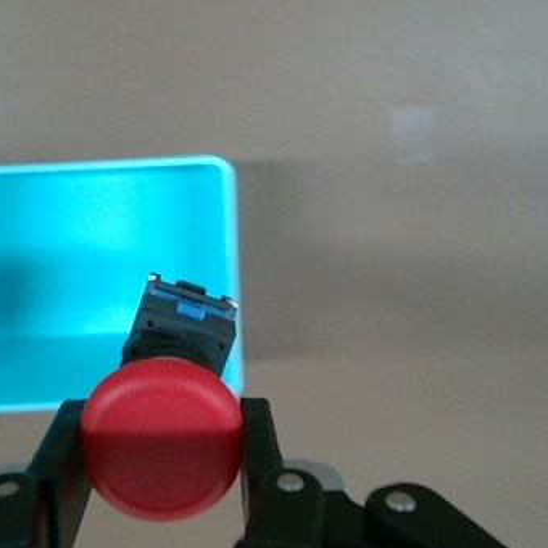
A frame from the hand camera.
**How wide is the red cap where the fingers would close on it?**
approximately 3.5 cm

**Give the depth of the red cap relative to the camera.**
approximately 13.8 cm

